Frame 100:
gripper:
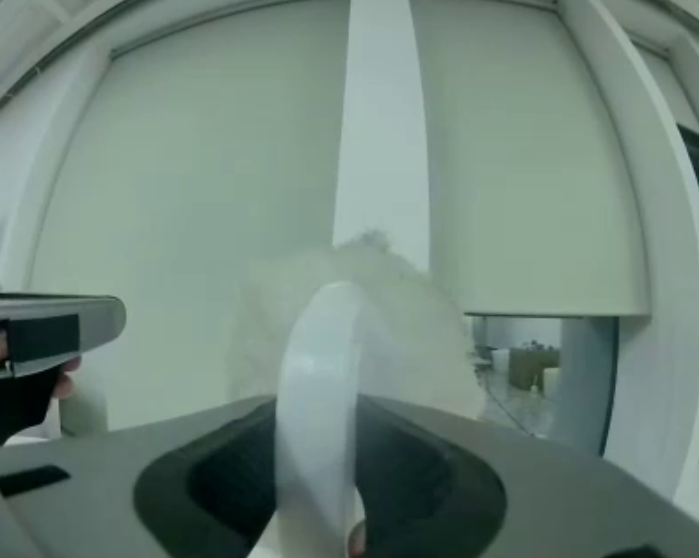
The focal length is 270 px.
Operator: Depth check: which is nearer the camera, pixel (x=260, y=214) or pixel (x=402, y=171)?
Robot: Pixel (x=402, y=171)
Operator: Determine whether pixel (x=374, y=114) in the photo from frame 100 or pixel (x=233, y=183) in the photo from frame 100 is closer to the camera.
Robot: Pixel (x=374, y=114) in the photo from frame 100
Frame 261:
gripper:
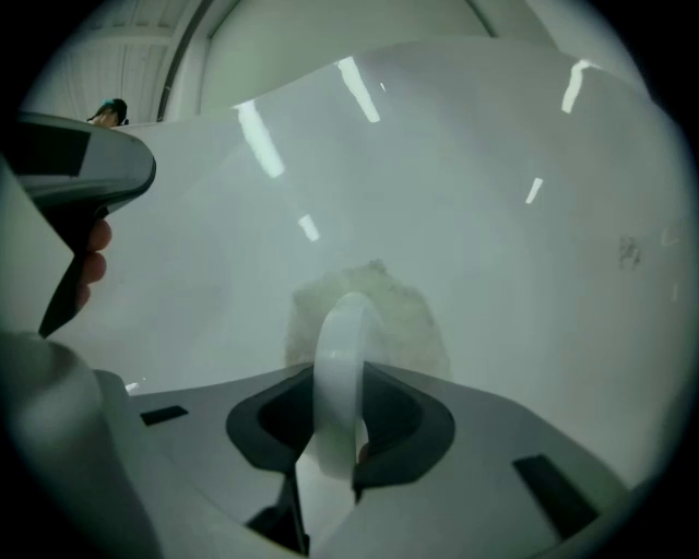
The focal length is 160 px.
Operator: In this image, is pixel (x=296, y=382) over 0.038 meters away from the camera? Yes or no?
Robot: Yes
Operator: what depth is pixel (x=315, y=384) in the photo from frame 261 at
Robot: ~0.088 meters
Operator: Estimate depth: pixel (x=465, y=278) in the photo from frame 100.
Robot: ~0.703 meters
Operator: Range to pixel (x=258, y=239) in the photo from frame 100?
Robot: ~0.773 meters
